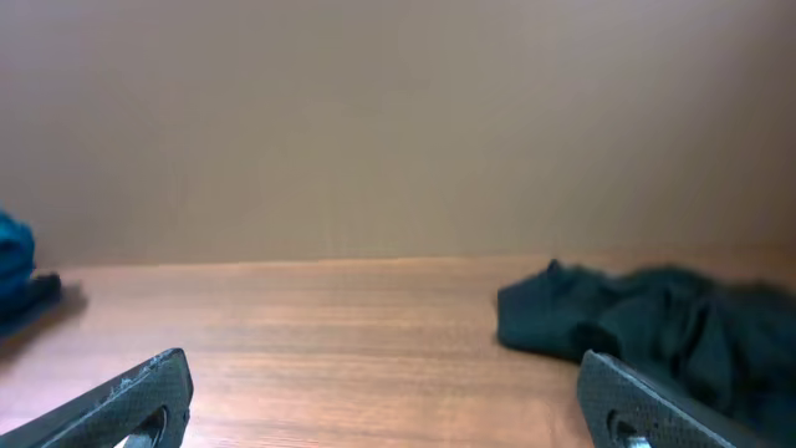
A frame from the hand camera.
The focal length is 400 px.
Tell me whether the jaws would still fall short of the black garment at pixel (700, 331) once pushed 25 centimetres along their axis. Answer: No.
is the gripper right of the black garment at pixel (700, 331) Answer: No.
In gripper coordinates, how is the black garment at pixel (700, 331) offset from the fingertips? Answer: 24.9 centimetres right, 14.5 centimetres down, 19.0 centimetres forward.
